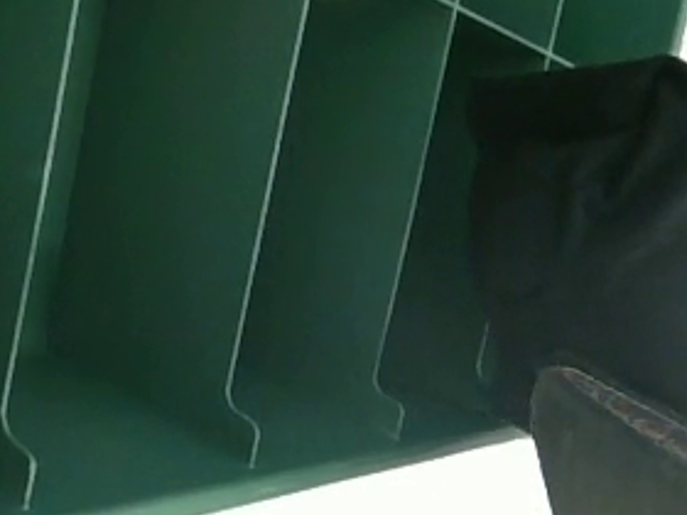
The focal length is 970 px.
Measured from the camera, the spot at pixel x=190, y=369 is 21.2 centimetres away.
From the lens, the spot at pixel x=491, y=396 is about 27.5 centimetres away.
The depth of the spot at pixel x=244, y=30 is 21.0 centimetres.
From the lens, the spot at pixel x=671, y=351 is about 24.3 centimetres away.
